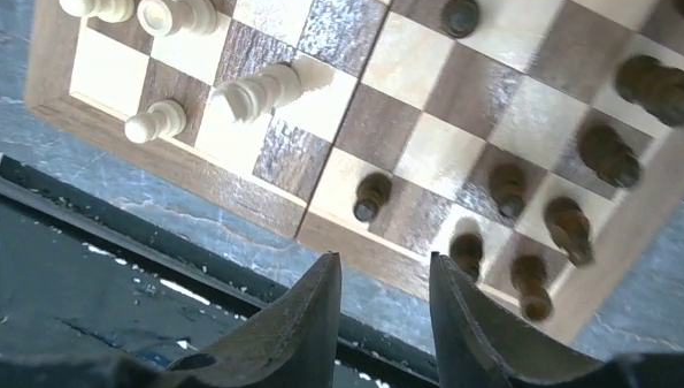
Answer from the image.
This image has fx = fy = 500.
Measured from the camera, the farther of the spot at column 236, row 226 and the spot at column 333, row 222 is the spot at column 236, row 226.
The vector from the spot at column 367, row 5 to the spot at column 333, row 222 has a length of 0.10 meters.
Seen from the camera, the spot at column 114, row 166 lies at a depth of 0.28 meters.
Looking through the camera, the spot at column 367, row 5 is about 0.20 meters away.
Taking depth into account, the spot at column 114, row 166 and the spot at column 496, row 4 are 0.21 meters apart.
